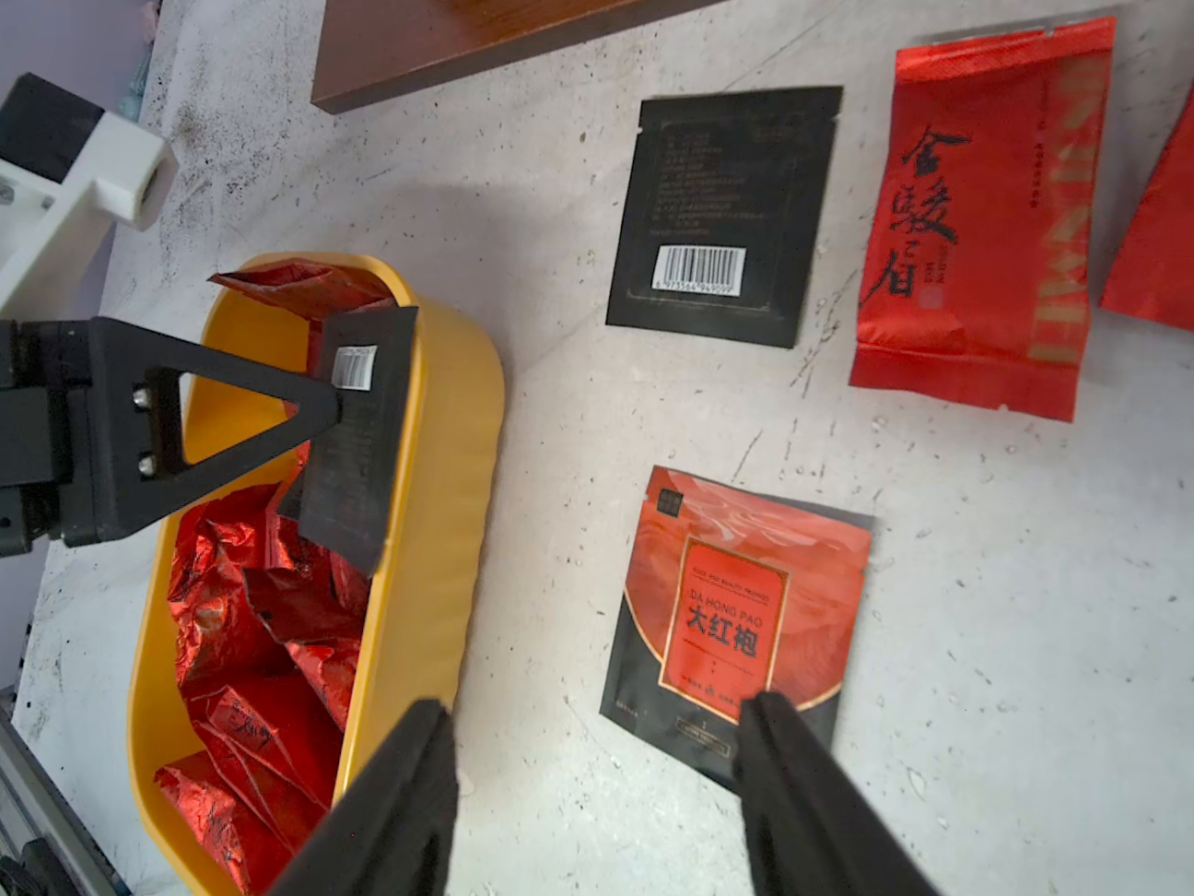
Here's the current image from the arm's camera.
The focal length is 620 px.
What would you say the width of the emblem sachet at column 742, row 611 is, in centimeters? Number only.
7.9
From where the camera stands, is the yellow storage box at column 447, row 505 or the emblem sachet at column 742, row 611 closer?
emblem sachet
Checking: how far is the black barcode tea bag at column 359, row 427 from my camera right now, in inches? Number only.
9.2
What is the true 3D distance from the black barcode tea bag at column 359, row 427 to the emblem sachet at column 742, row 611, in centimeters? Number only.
15.1
